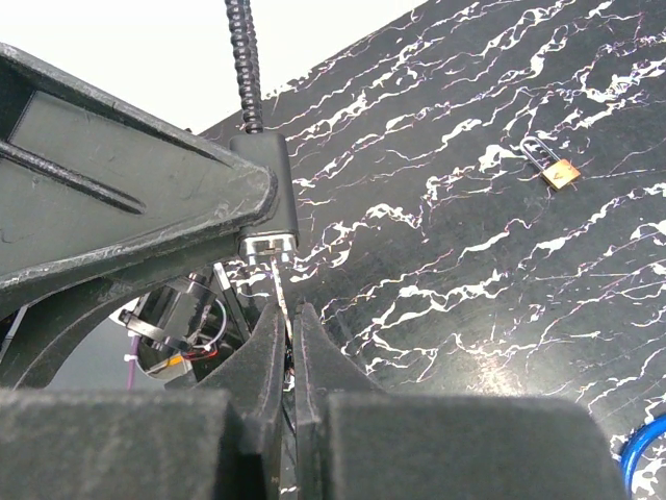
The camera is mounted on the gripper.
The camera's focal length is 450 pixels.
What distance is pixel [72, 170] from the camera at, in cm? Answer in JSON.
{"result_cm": 12}
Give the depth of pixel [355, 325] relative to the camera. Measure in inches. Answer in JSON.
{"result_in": 20}
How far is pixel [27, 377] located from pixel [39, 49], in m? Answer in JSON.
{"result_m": 0.50}
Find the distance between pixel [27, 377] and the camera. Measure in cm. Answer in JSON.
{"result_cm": 15}
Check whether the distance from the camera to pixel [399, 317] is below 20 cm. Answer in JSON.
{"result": false}
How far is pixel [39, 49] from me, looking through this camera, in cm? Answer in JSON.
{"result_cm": 49}
